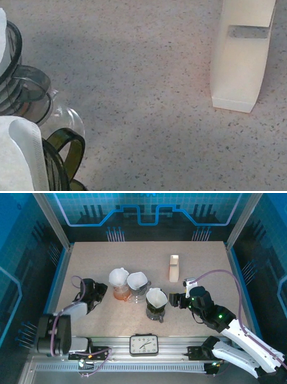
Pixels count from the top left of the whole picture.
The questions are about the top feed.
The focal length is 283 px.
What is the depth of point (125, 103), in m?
0.393
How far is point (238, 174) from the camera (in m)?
0.308
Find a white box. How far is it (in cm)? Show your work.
Pixel: (244, 39)
Edges: (217, 29), (269, 38)
Size in pixels = √((269 − 217)² + (38 − 29)²) = 53 px
True size ≈ 5.6 cm
Distance = focal length × true size ÷ size in pixels = 283 × 5.6 ÷ 53 = 29.9 cm
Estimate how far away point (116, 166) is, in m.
0.347
